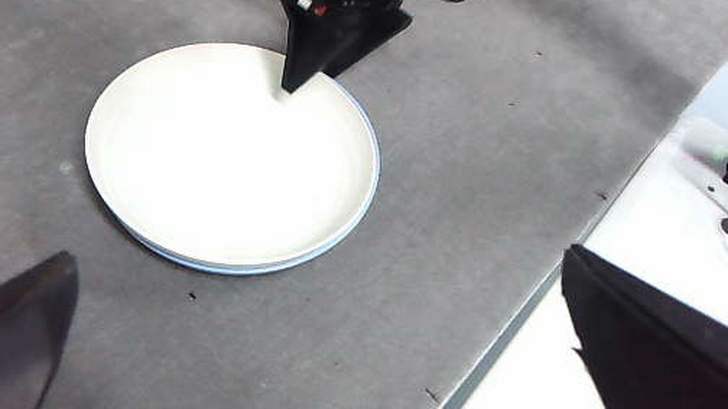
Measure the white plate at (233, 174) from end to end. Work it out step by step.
True span: about 20.6 cm
Endpoints: (87, 158), (377, 158)
Apparent span = 377 - 87 = 290 px
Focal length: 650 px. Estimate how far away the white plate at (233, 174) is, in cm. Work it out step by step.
Depth = focal length * true span / apparent span = 650 * 20.6 / 290 = 46.2 cm
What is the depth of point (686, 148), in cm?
55.5
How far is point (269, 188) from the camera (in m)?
0.464
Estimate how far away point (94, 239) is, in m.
0.432
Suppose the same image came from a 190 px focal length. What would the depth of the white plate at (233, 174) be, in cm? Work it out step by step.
Depth = focal length * true span / apparent span = 190 * 20.6 / 290 = 13.5 cm
